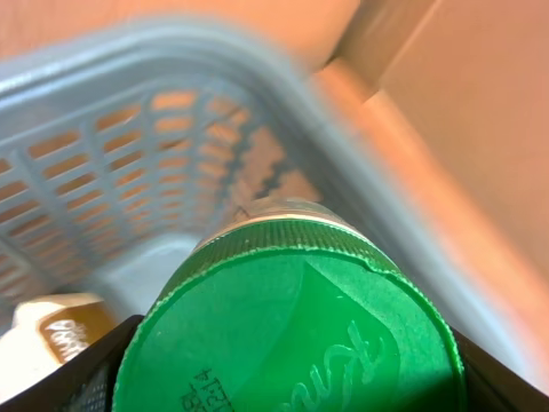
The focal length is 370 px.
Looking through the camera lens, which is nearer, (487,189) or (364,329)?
(364,329)

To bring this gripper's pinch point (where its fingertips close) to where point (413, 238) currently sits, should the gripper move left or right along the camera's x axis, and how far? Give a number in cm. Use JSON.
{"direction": "right", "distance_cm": 6.9}

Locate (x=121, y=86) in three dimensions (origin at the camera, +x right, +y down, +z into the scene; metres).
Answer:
(-0.081, -0.064, 0.200)

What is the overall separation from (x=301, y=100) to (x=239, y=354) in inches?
6.48

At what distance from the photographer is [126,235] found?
0.349 metres

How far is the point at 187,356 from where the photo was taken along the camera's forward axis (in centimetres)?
6.8

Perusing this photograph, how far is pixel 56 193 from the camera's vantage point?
24.2cm

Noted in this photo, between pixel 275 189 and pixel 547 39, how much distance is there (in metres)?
0.394

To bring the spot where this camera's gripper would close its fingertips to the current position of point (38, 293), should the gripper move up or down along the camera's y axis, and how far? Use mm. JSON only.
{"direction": "down", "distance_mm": 42}

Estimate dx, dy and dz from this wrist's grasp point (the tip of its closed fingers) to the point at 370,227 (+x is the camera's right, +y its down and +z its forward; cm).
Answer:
(5.0, -2.2, 10.7)

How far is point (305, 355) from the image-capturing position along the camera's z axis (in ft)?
0.224

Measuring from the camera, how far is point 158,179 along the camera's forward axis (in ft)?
0.983

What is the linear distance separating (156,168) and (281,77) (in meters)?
0.130

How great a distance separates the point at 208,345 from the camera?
0.068 metres

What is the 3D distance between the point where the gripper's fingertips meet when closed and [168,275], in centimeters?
32.0

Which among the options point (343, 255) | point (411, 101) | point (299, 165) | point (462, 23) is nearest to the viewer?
point (343, 255)

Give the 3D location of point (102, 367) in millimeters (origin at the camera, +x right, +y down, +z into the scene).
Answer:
(-32, 31, 71)

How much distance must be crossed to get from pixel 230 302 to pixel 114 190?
239 mm

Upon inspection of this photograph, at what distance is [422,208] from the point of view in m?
0.550

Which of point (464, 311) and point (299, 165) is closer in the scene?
point (464, 311)

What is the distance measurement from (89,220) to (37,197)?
2.39 inches

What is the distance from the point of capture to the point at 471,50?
1.619 ft

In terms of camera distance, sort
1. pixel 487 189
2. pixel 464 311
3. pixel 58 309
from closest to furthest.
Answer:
pixel 464 311 < pixel 58 309 < pixel 487 189

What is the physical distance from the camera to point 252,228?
3.23 inches

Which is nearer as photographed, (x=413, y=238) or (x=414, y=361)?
(x=414, y=361)

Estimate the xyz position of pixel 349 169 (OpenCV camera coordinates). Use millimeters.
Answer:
(40, -19, 199)

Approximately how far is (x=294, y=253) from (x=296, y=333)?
15mm
